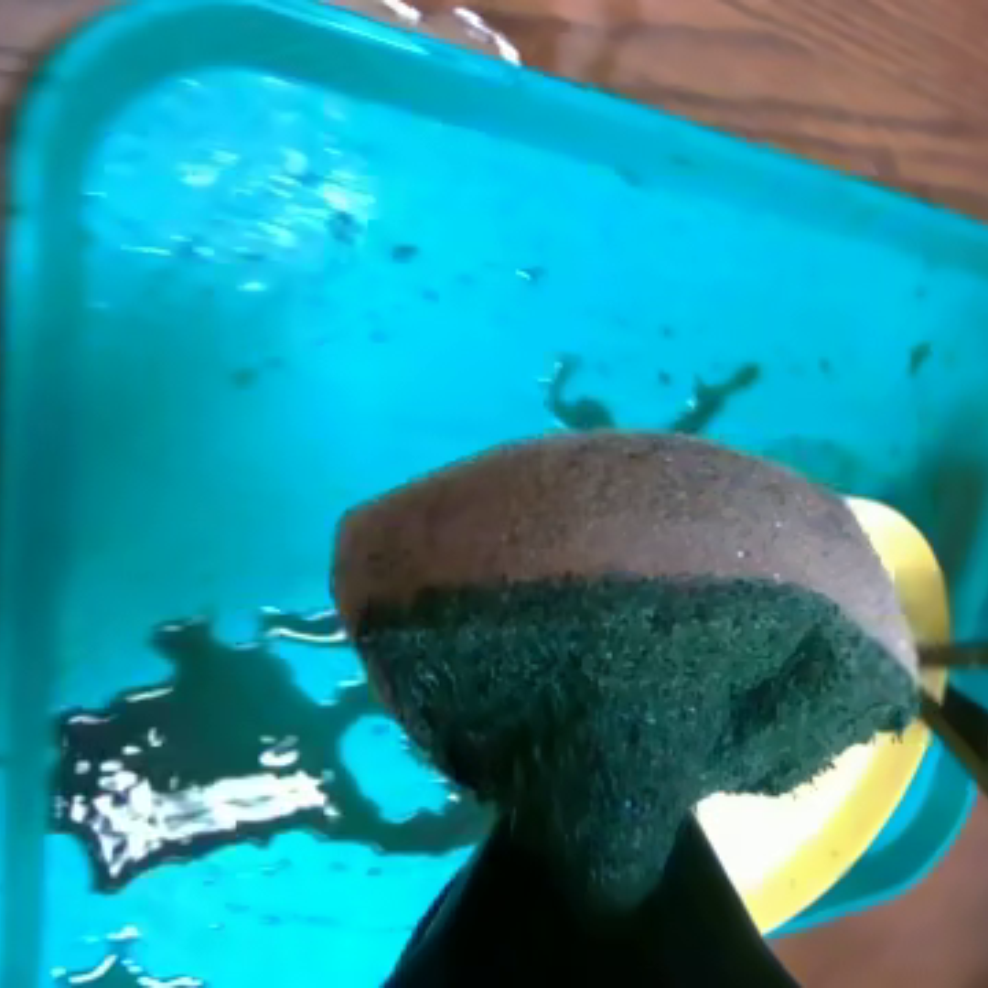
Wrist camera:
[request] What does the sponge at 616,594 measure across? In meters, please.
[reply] 0.043 meters
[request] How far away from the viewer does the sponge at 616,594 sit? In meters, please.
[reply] 0.067 meters
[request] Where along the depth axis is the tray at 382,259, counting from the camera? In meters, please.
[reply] 0.227 meters
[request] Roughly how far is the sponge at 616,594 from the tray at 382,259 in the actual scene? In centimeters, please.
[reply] 18.2 centimeters
